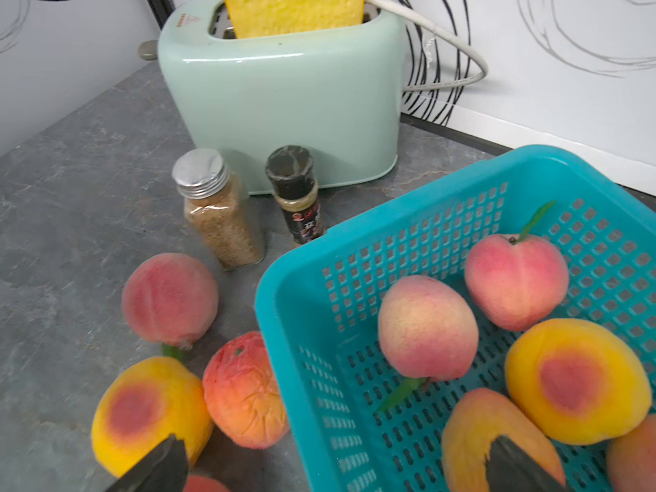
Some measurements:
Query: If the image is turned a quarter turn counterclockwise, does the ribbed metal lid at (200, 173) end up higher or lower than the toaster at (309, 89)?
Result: lower
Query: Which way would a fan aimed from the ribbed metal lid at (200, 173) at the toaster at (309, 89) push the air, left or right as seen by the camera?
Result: right
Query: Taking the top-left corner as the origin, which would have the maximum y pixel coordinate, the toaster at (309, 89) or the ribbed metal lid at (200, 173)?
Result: the ribbed metal lid
